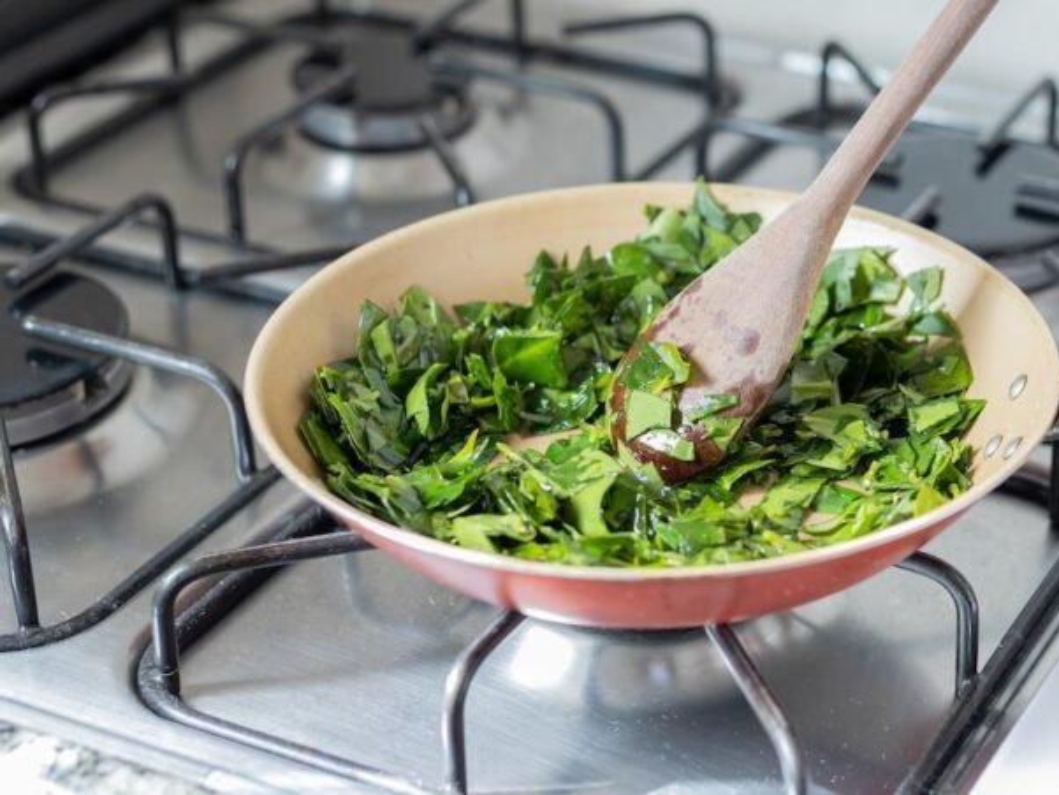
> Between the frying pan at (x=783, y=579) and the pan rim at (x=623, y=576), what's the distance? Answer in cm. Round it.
about 5 cm
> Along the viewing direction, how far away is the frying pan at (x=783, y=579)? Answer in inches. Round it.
about 32 in
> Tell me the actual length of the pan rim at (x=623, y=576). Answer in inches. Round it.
about 9 in
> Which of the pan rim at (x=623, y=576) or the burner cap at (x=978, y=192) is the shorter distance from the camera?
the pan rim
